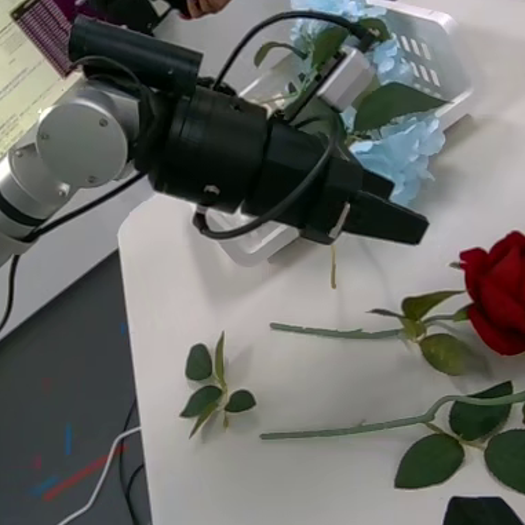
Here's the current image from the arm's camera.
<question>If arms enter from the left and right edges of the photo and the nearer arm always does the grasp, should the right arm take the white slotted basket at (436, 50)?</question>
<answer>Yes.</answer>
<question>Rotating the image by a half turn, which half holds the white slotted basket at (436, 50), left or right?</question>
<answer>Left.</answer>
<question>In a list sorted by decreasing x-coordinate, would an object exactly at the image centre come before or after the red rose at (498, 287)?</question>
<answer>After.</answer>
